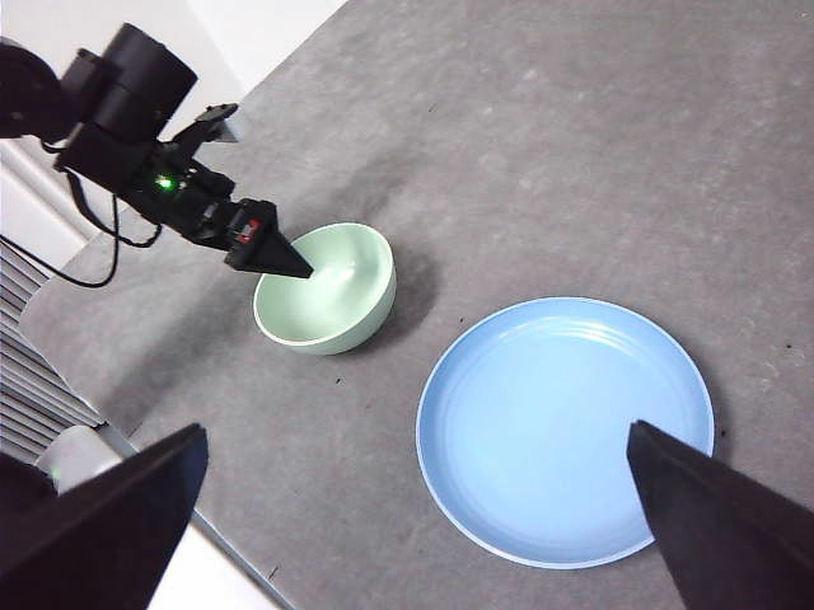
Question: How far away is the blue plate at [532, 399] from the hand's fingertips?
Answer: approx 32 cm

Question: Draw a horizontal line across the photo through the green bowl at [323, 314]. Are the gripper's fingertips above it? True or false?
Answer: False.

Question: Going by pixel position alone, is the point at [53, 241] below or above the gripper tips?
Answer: In the frame, the point at [53, 241] is above the gripper tips.

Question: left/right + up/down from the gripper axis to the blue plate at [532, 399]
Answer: Move 9 cm right and 15 cm down.

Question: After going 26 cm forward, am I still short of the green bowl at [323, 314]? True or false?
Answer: true

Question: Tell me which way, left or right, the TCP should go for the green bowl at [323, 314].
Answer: The answer is left.

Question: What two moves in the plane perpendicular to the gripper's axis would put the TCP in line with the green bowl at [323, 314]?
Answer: Move 9 cm left and 14 cm down.

